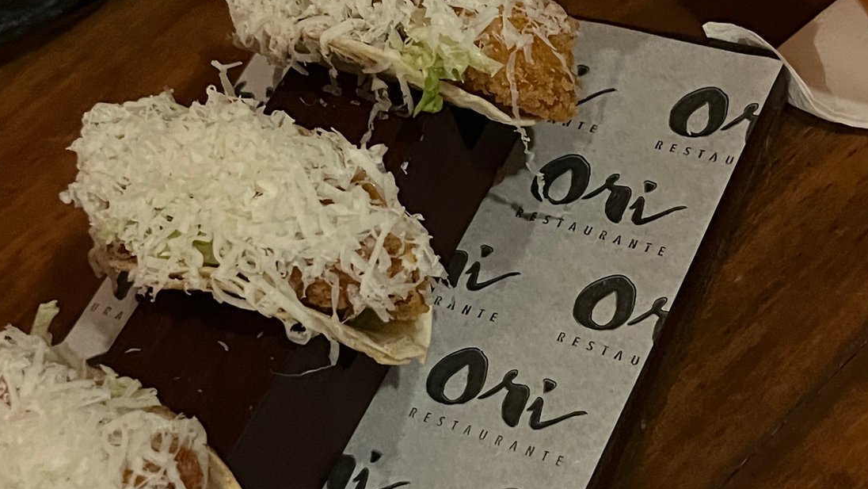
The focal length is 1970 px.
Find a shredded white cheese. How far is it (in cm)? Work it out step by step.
Position in the image: (245, 210)
Edges: (74, 151), (440, 268)
Size in pixels = sqrt((440 - 74)^2 + (268 - 151)^2) = 384 px
True size ≈ 8.4 cm
Distance = focal length * true size / size in pixels = 1970 * 8.4 / 384 = 43.1 cm
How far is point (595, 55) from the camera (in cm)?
50.4
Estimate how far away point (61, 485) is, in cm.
39.3
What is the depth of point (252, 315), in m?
0.431
